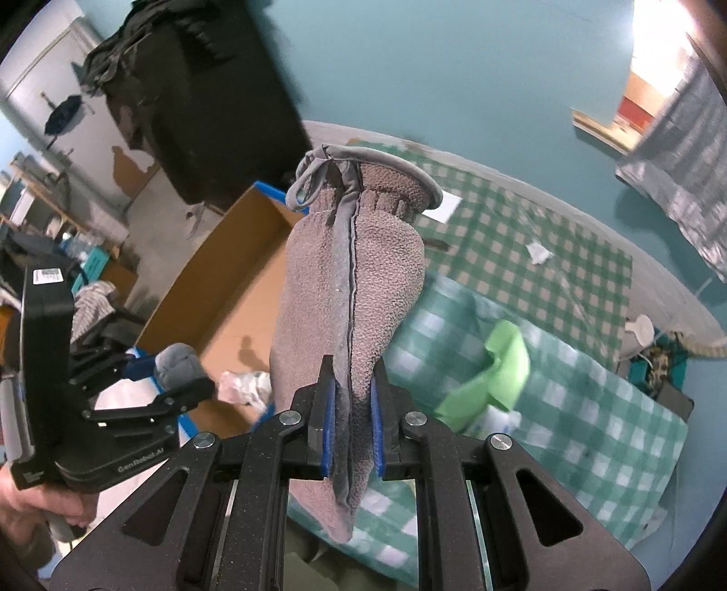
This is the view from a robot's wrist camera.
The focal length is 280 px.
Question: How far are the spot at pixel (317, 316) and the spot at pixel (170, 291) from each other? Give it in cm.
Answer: 32.1 cm

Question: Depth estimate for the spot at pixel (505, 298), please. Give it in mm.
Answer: 664 mm

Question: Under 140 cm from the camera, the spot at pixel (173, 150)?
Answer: yes

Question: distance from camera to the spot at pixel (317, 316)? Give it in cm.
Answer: 12.2 cm

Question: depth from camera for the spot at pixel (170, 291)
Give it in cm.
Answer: 33.5 cm

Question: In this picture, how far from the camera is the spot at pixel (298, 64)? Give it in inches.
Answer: 29.8 in

